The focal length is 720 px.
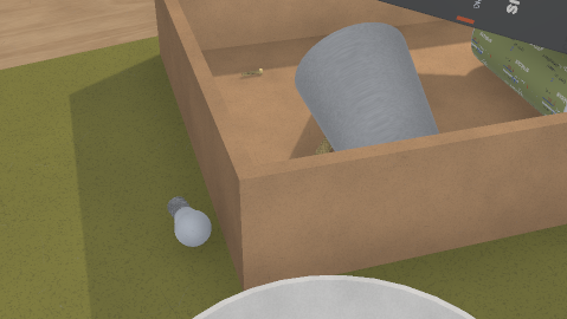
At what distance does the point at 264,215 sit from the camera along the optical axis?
0.358 metres

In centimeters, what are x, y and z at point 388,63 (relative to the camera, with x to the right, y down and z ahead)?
(6.3, -5.7, 42.5)

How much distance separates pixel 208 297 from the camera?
1.255 ft

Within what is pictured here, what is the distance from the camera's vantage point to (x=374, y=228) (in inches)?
15.16

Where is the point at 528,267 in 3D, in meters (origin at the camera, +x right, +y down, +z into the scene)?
(0.136, 0.060, 0.399)

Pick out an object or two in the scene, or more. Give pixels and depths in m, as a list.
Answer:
- cup (365, 88): 0.417 m
- bulb (188, 222): 0.403 m

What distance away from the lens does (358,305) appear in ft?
1.072

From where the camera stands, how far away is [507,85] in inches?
22.33

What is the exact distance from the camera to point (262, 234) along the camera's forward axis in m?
0.364

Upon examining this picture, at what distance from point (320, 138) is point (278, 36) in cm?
16.3

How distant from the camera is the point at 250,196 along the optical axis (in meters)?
0.349

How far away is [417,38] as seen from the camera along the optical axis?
0.640m
